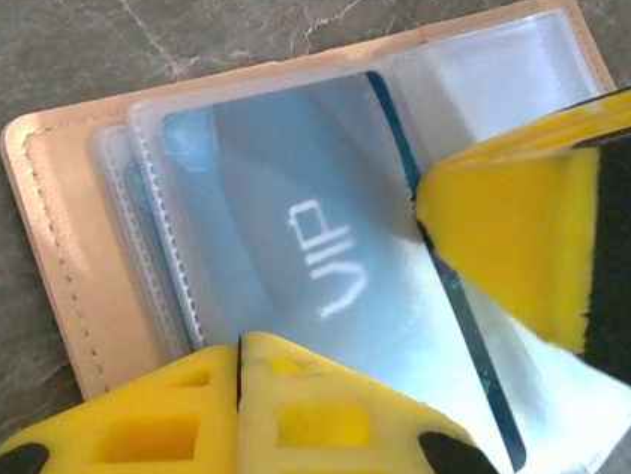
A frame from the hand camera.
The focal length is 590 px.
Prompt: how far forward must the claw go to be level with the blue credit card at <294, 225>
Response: 2.7 centimeters

